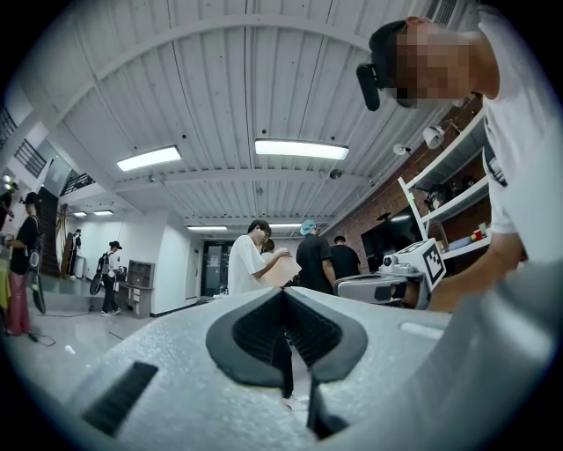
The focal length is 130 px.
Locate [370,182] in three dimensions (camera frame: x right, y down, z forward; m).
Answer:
(1.887, -0.843, 2.437)

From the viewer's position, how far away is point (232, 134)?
159.6 centimetres

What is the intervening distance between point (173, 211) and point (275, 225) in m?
3.045

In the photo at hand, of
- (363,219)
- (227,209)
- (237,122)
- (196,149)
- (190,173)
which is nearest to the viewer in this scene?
(237,122)

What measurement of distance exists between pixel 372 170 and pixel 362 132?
106.2 cm

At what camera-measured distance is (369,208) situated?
8.692 ft

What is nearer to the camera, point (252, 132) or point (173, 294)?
point (252, 132)

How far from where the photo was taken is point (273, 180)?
227.2 cm

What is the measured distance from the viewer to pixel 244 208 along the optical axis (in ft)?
11.589

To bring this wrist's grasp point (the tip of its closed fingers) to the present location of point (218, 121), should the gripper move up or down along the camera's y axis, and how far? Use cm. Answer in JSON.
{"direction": "up", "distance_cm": 137.1}

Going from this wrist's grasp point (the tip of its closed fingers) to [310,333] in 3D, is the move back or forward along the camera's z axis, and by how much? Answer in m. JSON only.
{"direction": "back", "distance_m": 0.048}

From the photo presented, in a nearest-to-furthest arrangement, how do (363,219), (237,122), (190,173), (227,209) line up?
(237,122)
(190,173)
(363,219)
(227,209)

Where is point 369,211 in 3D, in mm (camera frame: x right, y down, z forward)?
(1978, -241, 2646)

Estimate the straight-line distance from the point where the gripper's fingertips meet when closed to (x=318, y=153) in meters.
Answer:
1.799

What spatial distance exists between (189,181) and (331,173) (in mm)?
2432

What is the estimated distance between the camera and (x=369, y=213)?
267.0 cm

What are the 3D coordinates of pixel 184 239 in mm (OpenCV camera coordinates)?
(-3154, 538, 3736)

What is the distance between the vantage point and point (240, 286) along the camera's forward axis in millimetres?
876

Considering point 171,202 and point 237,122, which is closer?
point 237,122

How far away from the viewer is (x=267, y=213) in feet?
12.751

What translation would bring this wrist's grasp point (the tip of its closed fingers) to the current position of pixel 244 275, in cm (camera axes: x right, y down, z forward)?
(-27.0, 32.6, 79.0)

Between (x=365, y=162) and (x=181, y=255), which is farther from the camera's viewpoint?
(x=181, y=255)

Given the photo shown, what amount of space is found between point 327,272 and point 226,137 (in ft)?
7.019

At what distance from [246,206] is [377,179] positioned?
3122mm

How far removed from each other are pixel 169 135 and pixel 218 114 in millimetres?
838

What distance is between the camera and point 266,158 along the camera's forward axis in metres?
2.064

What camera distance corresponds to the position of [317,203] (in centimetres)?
355.3
